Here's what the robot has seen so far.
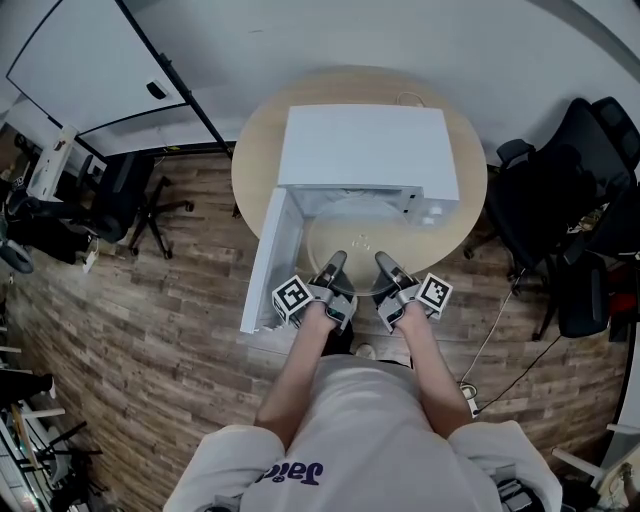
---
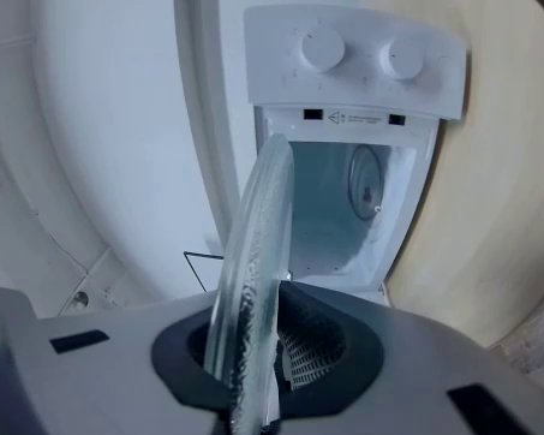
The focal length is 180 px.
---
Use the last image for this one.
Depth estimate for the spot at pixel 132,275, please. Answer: 87.2 inches
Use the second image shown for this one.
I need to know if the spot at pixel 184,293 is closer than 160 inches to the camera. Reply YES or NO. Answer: YES
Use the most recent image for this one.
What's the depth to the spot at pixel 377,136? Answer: 7.2 inches
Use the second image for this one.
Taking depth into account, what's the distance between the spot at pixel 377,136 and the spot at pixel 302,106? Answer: 3.9 inches
